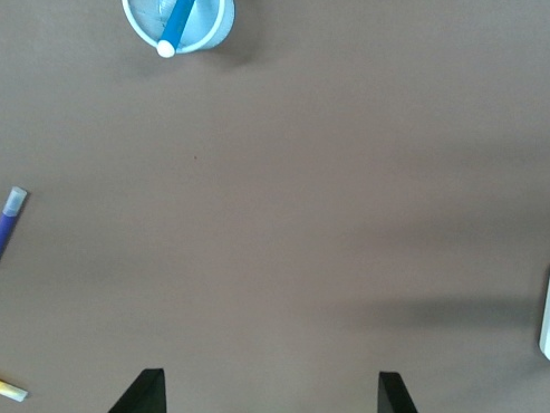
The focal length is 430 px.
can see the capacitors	No.
the spot at pixel 94,150 vs the blue marker near 177,19 depth delta	12.3 centimeters.
